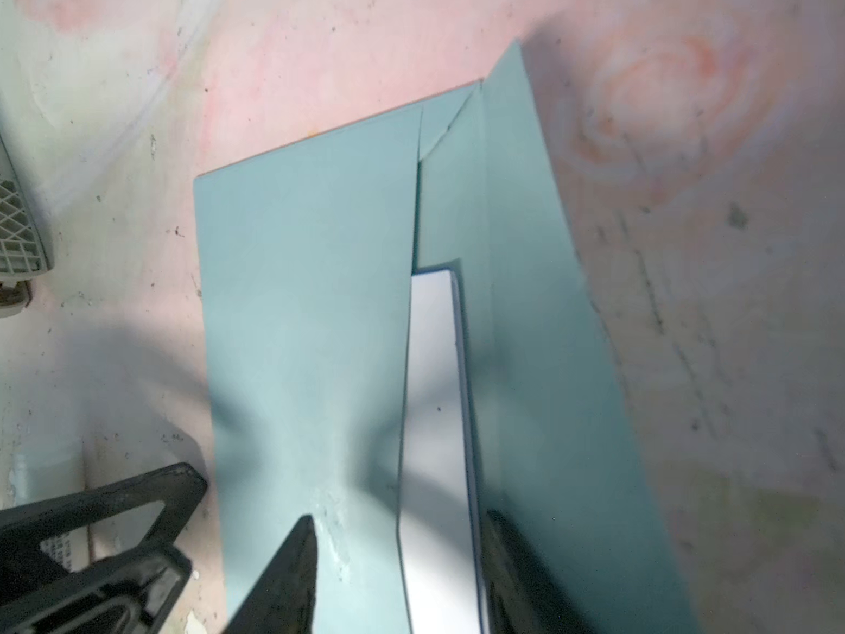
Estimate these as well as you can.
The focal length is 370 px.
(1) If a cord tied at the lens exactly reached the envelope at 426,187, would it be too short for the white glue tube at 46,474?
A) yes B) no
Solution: A
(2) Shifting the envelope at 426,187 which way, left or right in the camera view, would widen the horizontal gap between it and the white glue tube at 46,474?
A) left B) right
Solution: B
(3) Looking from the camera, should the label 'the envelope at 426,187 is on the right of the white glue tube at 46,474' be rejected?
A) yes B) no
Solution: B
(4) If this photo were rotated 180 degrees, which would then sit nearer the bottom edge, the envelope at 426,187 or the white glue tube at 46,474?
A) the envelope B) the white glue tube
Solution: A
